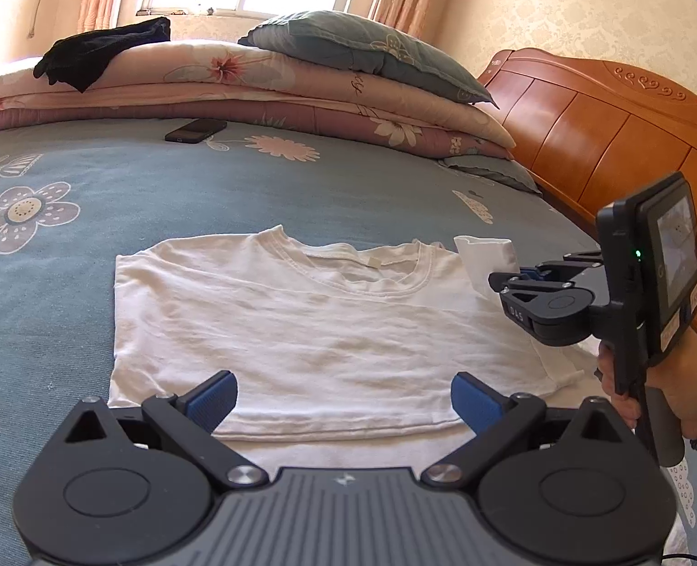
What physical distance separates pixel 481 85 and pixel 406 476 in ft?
3.72

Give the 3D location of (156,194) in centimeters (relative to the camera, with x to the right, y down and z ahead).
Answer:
(-23.4, -11.0, 35.8)

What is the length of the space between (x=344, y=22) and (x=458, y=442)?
0.85 m

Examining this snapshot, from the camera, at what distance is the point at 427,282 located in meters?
0.36

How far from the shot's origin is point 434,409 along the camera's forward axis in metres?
0.23

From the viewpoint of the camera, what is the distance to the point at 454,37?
1.78 meters

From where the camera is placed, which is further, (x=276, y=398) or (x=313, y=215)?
(x=313, y=215)

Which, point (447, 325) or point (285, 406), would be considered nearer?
point (285, 406)

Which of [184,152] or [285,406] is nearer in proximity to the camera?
[285,406]

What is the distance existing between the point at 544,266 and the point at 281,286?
22.8cm

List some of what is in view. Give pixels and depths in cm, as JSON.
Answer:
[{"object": "pillow", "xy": [362, 55], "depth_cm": 69.8}, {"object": "lifted sleeve", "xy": [486, 261], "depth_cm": 30.1}, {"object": "white T-shirt", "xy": [312, 334], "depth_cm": 25.9}, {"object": "flowered blue bedspread", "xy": [52, 279], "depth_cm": 20.9}, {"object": "black phone", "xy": [196, 131], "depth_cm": 59.1}, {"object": "wooden headboard", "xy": [600, 124], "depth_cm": 82.9}]

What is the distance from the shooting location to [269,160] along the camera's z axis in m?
0.54

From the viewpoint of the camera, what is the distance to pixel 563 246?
662 mm

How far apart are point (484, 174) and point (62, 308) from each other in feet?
3.50

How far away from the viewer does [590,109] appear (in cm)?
86.9

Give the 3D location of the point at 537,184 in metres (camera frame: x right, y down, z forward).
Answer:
(0.684, -0.363, 1.064)

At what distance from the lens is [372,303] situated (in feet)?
1.02

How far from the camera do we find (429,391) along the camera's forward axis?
243mm
